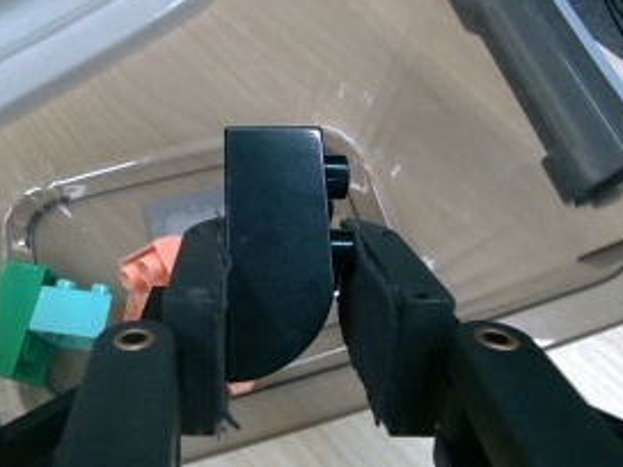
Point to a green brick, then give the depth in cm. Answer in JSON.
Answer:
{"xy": [12, 326], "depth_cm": 18.8}

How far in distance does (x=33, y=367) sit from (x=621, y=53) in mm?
1392

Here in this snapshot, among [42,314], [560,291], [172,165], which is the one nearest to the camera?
[560,291]

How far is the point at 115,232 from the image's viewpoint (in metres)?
0.244

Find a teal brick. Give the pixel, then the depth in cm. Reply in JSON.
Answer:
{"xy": [72, 310], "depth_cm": 19.3}

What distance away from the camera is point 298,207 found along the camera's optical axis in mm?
94

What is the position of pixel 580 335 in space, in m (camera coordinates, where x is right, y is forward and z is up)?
(0.060, 0.122, -0.023)

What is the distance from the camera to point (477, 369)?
2.66 inches

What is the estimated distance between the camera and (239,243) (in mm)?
91

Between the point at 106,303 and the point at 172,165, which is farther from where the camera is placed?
the point at 172,165

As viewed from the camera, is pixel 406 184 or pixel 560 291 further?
pixel 406 184

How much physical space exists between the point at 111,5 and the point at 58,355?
0.208 meters

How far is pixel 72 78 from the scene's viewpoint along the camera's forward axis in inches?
10.58

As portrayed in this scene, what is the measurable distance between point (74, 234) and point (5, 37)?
5.15 inches

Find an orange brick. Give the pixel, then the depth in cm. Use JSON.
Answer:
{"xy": [145, 273], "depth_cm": 18.3}

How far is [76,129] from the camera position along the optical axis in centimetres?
26.2

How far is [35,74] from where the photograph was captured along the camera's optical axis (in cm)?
26.1

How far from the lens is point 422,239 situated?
0.269m

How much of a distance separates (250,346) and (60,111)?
0.779 ft

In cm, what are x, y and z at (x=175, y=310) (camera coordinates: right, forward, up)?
(-2.0, 7.2, -1.1)
